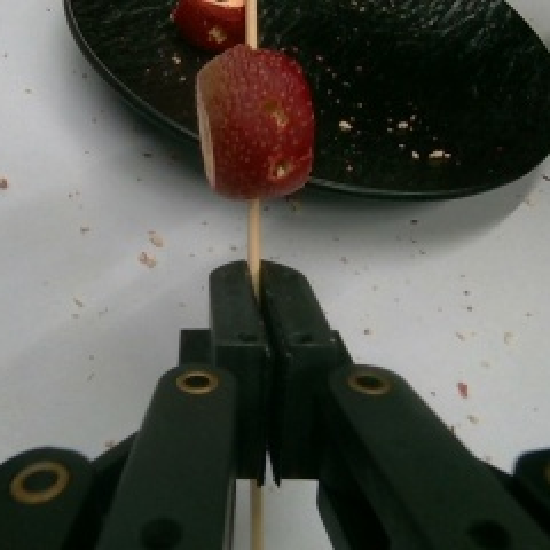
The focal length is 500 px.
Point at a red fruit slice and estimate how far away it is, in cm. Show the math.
Location: (257, 124)
Endpoints: (199, 130), (315, 111)
Span in the image = √((315 - 199)² + (130 - 111)²) = 118 px
Physical span ≈ 2.1 cm
Depth = focal length · physical span / span in the image = 500 · 2.1 / 118 = 8.9 cm
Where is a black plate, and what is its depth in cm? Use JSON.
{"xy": [450, 104], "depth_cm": 20.4}
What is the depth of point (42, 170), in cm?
16.5
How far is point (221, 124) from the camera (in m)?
0.088
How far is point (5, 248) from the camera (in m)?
0.147
